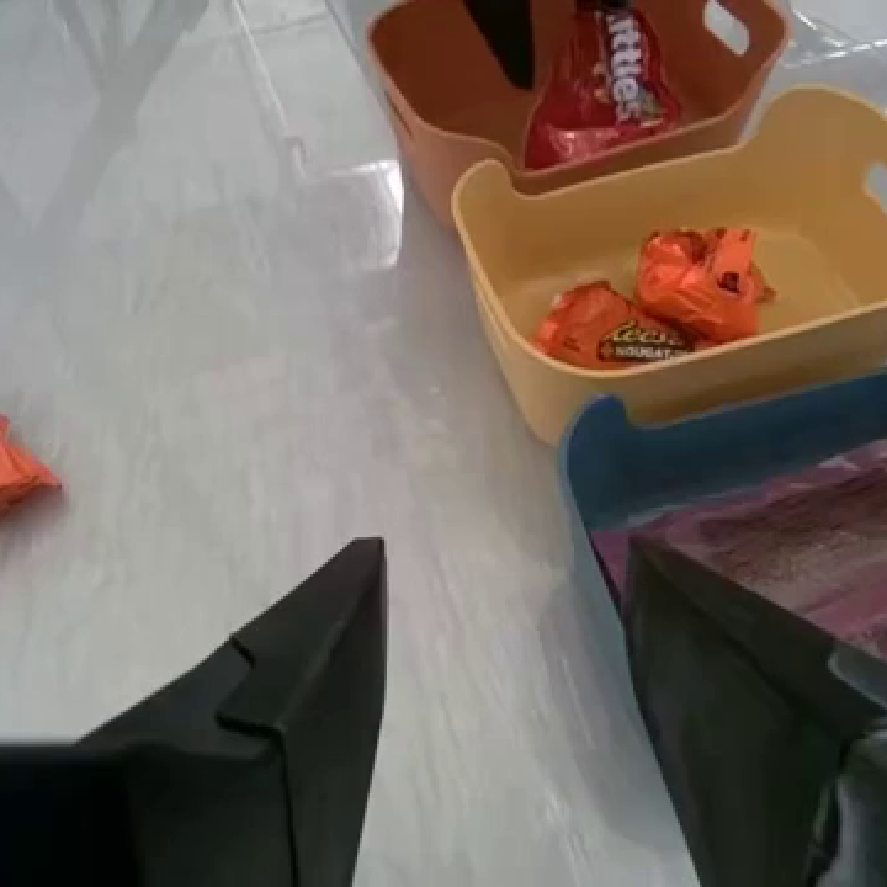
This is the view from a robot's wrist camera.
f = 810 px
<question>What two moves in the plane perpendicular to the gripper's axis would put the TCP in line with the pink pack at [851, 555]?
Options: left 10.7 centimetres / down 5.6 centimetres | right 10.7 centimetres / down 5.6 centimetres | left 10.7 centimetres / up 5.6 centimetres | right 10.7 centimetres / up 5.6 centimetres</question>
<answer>right 10.7 centimetres / down 5.6 centimetres</answer>
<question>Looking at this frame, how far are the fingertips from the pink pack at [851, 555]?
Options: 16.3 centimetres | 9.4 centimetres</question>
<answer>16.3 centimetres</answer>
